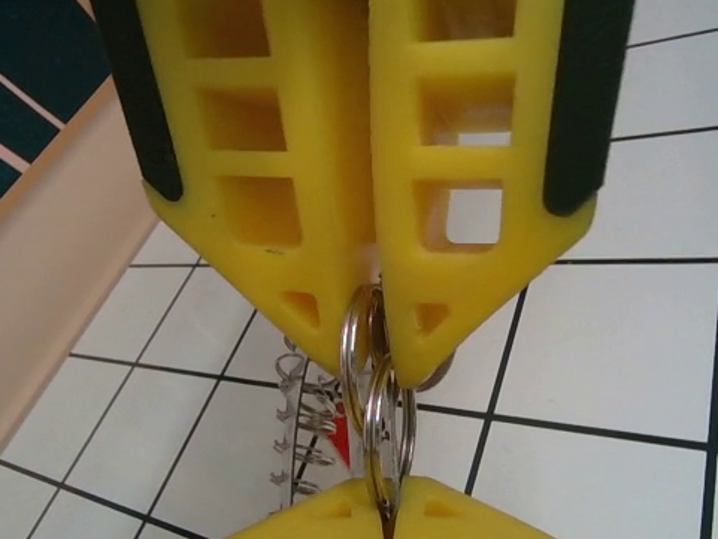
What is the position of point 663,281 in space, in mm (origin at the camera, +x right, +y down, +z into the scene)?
(156, 6, 296)

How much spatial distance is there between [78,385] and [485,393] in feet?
1.15

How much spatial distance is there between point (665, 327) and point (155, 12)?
27.8cm

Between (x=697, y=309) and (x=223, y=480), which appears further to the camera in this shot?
(x=223, y=480)

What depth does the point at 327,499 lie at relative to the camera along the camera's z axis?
0.267 feet

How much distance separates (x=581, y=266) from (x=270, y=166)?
0.29m

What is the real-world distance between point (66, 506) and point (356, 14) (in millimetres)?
428

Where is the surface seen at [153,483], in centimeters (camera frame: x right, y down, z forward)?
(-13.3, 13.8, 37.8)

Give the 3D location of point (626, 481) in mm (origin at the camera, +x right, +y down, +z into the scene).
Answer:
(115, 91, 244)

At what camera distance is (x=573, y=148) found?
63 mm

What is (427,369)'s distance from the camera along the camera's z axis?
8.1 centimetres

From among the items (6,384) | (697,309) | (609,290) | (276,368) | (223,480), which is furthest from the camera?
(6,384)

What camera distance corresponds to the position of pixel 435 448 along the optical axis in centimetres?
29.7

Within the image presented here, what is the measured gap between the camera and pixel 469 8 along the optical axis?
2.84 inches

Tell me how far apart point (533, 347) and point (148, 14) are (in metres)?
0.28

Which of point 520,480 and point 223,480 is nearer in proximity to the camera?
point 520,480

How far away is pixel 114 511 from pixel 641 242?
362 millimetres

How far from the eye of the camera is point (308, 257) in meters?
0.08

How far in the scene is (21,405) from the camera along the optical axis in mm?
521

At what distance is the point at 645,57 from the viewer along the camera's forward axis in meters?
0.41

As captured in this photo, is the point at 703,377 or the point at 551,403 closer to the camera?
the point at 703,377

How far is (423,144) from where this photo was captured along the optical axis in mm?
68

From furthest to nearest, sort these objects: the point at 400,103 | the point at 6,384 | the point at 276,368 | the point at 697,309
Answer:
the point at 6,384
the point at 276,368
the point at 697,309
the point at 400,103
